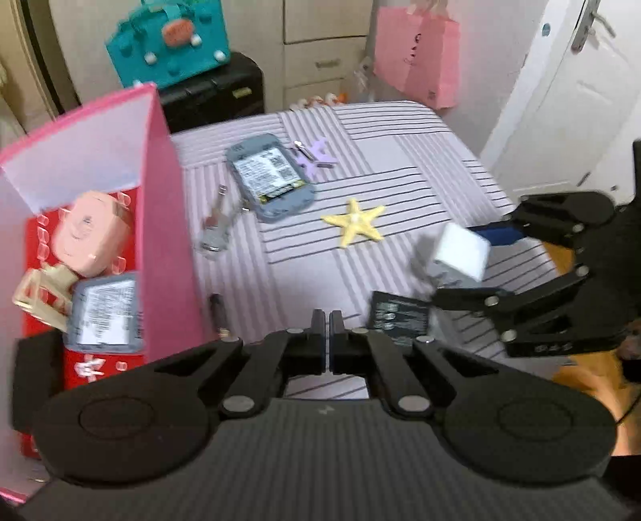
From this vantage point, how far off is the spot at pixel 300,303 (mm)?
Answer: Roughly 224 mm from the viewpoint.
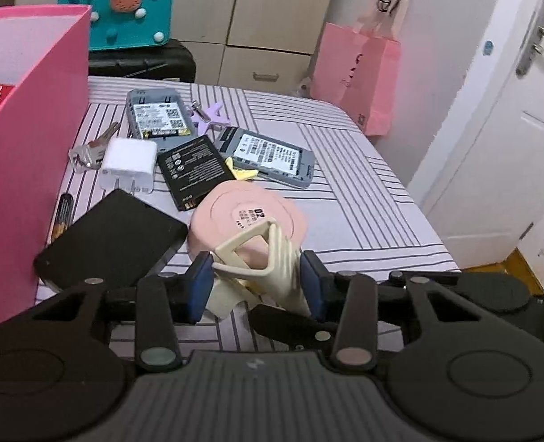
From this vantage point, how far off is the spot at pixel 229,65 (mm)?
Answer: Roughly 1054 mm from the viewpoint.
